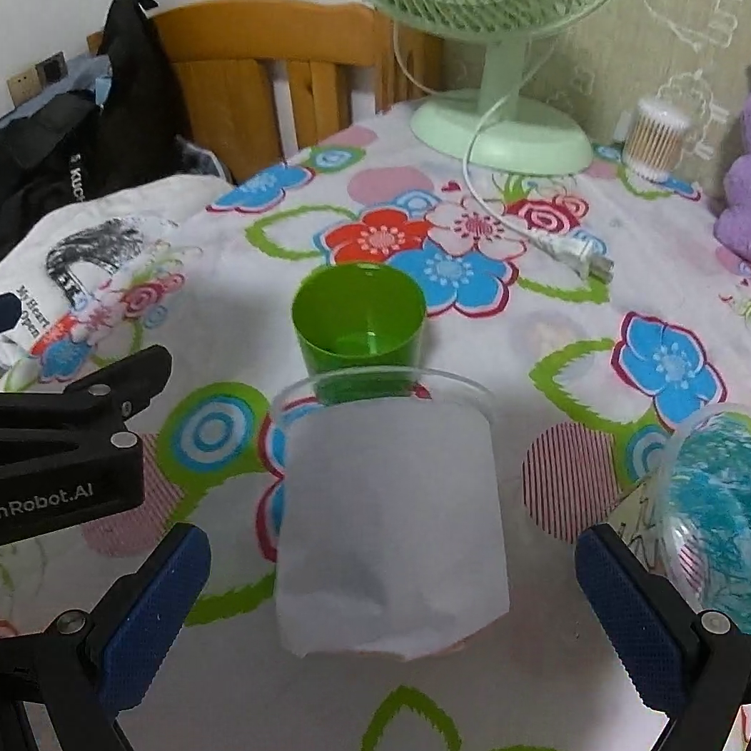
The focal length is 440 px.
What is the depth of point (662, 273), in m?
0.26
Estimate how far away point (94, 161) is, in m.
0.56
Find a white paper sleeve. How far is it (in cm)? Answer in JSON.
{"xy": [392, 523], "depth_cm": 10.4}
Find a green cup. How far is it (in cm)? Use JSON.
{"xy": [360, 334], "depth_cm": 20.4}
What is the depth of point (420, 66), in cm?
39.2
